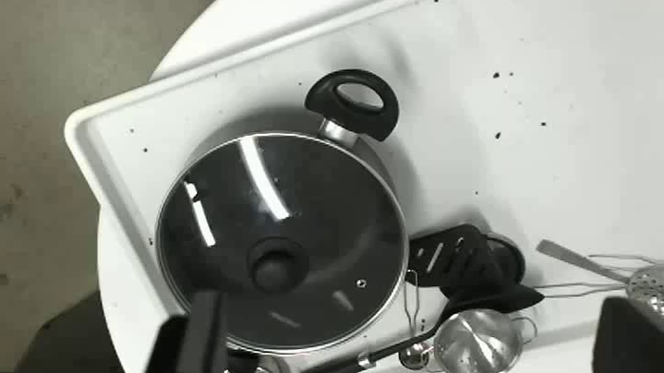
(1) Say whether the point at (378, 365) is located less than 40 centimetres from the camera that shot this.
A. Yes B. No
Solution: B
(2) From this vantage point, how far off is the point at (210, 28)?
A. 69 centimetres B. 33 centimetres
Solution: A
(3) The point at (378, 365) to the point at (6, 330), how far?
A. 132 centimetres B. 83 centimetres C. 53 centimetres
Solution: A
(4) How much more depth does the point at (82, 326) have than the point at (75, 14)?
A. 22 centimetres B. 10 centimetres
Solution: A
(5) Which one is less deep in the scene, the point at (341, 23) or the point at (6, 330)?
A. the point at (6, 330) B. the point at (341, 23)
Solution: B
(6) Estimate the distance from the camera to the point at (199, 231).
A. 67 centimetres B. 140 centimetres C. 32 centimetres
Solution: A
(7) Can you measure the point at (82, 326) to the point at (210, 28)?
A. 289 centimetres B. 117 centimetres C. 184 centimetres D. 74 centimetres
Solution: B
